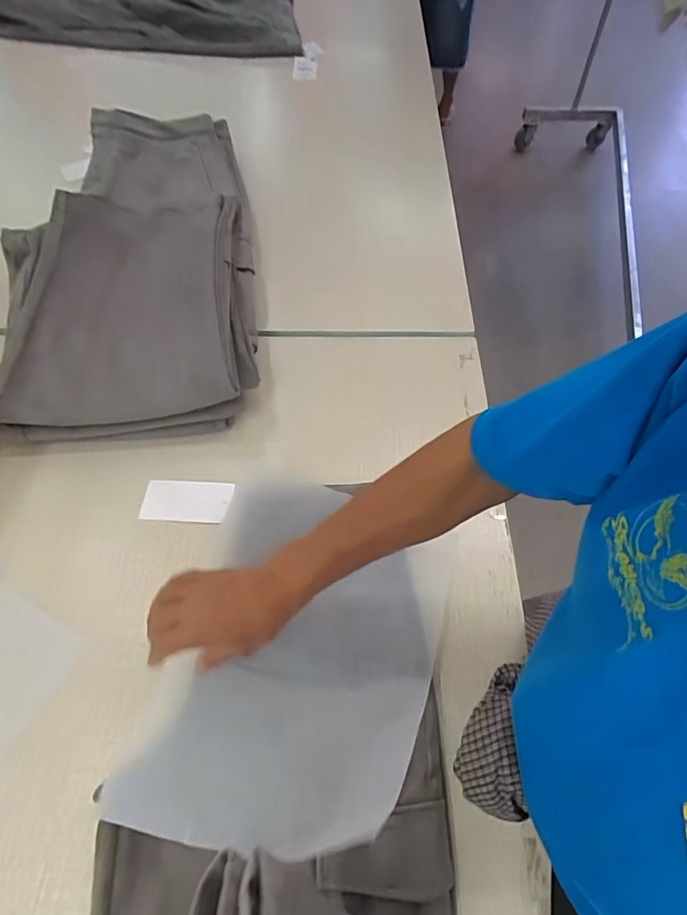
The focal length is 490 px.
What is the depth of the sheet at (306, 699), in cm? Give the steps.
Edge pixels: (344, 493), (210, 849)
True size ≈ 37.8 cm
Apparent size = sqrt((344 - 210)^2 + (849 - 493)^2) = 380 px
Distance = focal length * true size / apparent size = 490 * 37.8 / 380 = 48.7 cm
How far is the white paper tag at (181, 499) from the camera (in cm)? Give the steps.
Edge pixels: (143, 499), (230, 504)
True size ≈ 11.1 cm
Apparent size = sqrt((230 - 143)^2 + (504 - 499)^2) = 87 px
Distance = focal length * true size / apparent size = 490 * 11.1 / 87 = 62.5 cm
